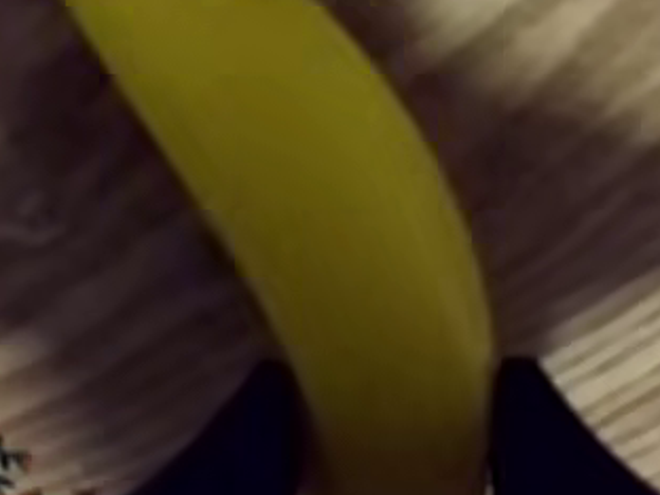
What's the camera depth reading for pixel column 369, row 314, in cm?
9.9 centimetres.

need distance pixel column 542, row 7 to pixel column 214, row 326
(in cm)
7.6 centimetres.

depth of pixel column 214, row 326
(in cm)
14.3 centimetres.

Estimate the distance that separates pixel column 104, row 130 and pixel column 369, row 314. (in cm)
5.5 centimetres.

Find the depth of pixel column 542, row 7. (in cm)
11.6 centimetres.

